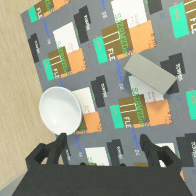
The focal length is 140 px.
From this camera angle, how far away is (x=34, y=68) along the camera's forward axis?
138.5 centimetres

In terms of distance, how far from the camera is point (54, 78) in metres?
0.468

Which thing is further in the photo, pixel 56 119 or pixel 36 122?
pixel 36 122

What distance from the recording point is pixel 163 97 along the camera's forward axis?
1.143 feet

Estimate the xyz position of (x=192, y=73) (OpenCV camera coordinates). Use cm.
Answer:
(21.9, -5.6, 31.7)

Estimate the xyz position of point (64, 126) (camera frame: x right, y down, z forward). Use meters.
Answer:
(-0.115, 0.096, 0.464)

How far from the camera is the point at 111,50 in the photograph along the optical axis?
379 mm

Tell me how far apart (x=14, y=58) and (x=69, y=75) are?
52.71 inches

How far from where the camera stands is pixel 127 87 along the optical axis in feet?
1.244

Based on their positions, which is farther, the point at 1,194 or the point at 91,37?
the point at 1,194

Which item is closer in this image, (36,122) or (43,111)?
(43,111)

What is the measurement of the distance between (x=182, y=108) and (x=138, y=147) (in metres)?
0.159

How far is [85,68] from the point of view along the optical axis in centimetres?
41.8

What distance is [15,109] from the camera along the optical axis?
5.239ft

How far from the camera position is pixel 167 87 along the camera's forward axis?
0.977 feet

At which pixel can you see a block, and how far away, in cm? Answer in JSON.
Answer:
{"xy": [150, 73], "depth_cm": 30.6}

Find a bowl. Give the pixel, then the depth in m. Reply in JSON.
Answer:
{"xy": [60, 110], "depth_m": 0.475}

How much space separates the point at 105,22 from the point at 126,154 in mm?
383

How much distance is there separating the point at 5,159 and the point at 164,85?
7.338ft
